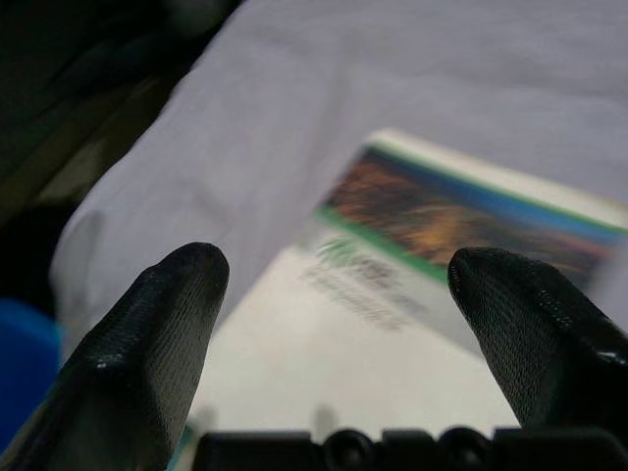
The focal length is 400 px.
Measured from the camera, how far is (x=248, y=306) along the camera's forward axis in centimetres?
25.9

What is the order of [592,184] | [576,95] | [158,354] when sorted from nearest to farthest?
[158,354] → [592,184] → [576,95]

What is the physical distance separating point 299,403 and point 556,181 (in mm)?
211

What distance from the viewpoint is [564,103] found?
0.292 metres

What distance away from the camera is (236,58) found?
43.4 cm

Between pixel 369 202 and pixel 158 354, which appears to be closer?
pixel 158 354

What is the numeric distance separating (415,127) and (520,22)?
0.158 meters

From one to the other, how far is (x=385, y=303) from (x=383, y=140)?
13.3cm

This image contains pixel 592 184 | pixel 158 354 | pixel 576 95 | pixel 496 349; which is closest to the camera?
pixel 158 354

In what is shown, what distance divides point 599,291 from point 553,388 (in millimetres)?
187

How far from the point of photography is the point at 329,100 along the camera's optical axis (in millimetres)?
349

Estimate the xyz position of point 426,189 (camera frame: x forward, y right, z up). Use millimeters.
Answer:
(275, 77, 29)

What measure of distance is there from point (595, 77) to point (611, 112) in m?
0.040

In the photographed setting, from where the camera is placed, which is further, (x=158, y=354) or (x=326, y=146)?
(x=326, y=146)

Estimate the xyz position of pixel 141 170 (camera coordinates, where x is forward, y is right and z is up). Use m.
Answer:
(0.365, -0.158, 0.057)

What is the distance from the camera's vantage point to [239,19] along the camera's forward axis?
1.611ft

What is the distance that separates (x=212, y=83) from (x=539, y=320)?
1.356ft

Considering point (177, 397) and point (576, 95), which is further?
point (576, 95)

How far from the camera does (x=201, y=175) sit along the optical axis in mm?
337

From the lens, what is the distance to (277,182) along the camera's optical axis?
1.018ft

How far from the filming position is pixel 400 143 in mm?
303

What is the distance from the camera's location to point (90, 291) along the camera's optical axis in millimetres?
327

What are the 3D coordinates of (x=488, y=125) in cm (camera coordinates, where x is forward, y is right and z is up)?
(29.5, 12.8, 7.9)
